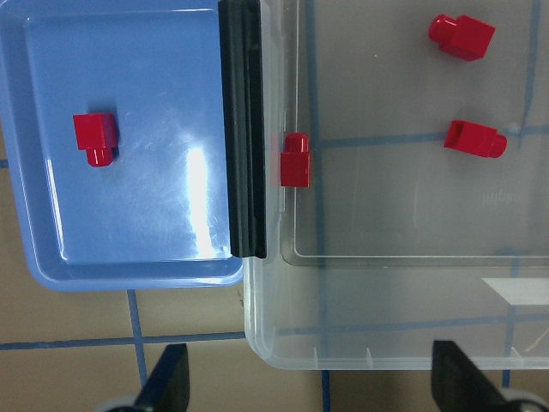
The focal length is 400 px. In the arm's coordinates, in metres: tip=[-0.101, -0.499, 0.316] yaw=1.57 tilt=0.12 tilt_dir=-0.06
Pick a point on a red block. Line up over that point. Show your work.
Red block: pixel (464, 36)
Going straight down, the gripper lands at: (289, 196)
Gap right in the picture: about 0.176 m
Gap up in the picture: about 0.171 m
Picture right, in the arm's axes = (cos(yaw), sin(yaw)) = (cos(1.57), sin(1.57)) = (0.001, 1.000)
Picture up, in the arm's axes = (-sin(yaw), cos(yaw)) = (-1.000, 0.001)
Move = gap right * picture right + gap up * picture up = 0.176 * (0.001, 1.000) + 0.171 * (-1.000, 0.001) = (-0.171, 0.176) m
New position = tip + move = (-0.101, -0.499) + (-0.171, 0.176) = (-0.272, -0.323) m
Length of the move = sqrt((-0.171)^2 + 0.176^2) = 0.245 m
Already lined up (within 0.02 m)? 0.245 >= 0.02, so no
